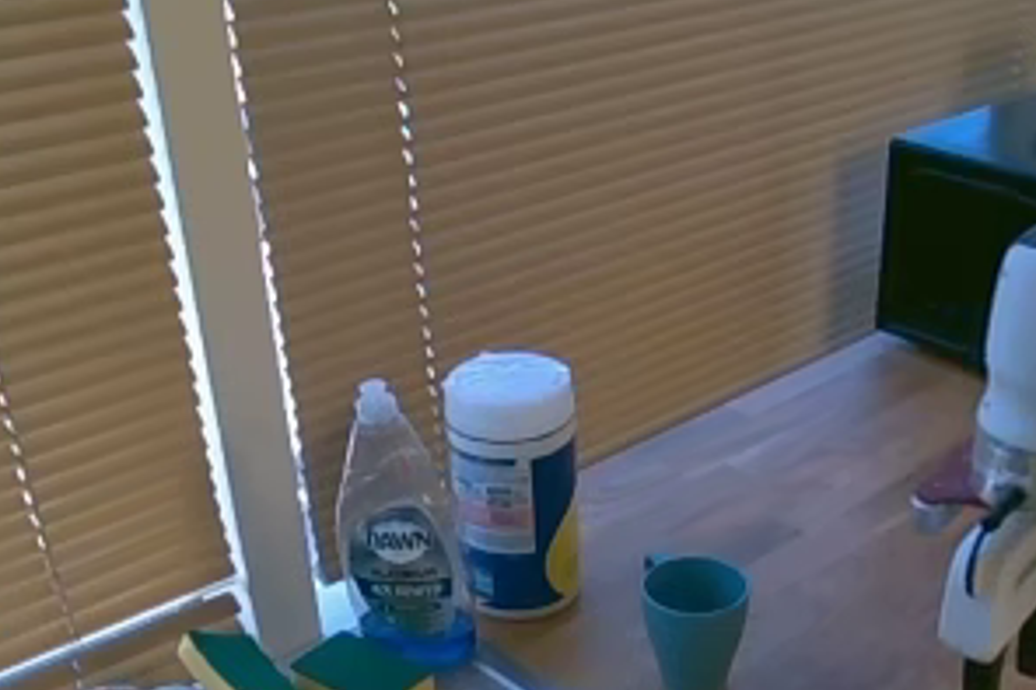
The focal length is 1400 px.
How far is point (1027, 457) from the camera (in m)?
0.85
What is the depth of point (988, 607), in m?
0.85
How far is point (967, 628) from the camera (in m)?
0.86
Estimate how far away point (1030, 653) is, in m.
1.02
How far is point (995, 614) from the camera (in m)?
0.86
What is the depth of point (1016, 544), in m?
0.85
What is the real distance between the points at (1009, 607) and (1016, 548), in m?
0.04
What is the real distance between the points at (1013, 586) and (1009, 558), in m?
0.03
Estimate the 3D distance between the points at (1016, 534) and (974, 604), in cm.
5.1
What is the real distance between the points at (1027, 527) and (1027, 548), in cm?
1.3
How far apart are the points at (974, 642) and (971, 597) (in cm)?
3.0
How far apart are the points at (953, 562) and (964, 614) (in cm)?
3.3
